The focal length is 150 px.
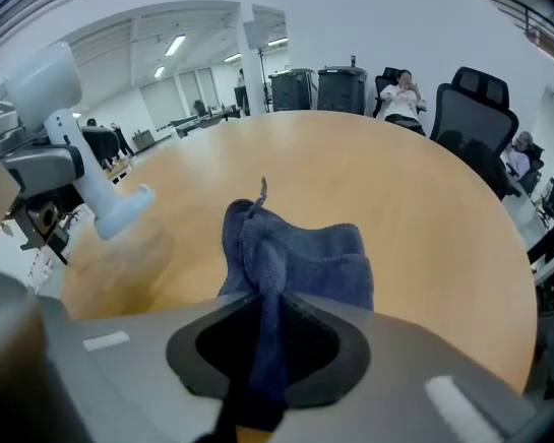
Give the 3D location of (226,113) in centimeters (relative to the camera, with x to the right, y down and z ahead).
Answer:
(-75.7, -161.6, 192.6)

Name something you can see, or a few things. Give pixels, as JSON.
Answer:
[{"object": "cloth", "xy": [302, 256]}]

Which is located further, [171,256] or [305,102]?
[305,102]

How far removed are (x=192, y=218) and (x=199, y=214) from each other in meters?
0.010

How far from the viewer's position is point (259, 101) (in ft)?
6.636

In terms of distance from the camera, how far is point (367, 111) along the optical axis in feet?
5.454

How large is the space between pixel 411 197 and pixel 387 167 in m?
0.079

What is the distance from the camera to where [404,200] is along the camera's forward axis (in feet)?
0.531

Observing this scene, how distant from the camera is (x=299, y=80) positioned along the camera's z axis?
1587 mm

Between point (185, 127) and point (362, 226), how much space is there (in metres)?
2.392

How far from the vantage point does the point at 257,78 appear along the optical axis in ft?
5.868

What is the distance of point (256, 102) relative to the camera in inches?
79.16

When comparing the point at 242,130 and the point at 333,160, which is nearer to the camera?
the point at 333,160

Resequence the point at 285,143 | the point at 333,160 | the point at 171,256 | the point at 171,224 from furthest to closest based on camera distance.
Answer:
1. the point at 285,143
2. the point at 333,160
3. the point at 171,224
4. the point at 171,256

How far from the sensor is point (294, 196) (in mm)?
187

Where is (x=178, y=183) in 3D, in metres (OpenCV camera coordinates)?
(-0.182, -0.070, 0.249)

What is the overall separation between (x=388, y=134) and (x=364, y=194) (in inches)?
12.38

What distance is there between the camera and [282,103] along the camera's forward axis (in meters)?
1.893
